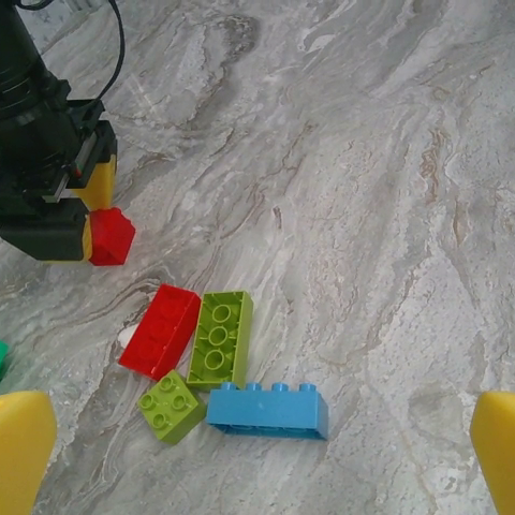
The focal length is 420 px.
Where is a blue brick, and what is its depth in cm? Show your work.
Position in the image: (279, 412)
Edge pixels: (209, 407), (328, 412)
Size in pixels = √((328 − 209)² + (412 − 407)²) = 119 px
Real size ≈ 6.7 cm
Depth = focal length × real size ÷ size in pixels = 420 × 6.7 ÷ 119 = 23.6 cm
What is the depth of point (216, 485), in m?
0.24
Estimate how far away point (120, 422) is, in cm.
28.6
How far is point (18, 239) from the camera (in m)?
0.30
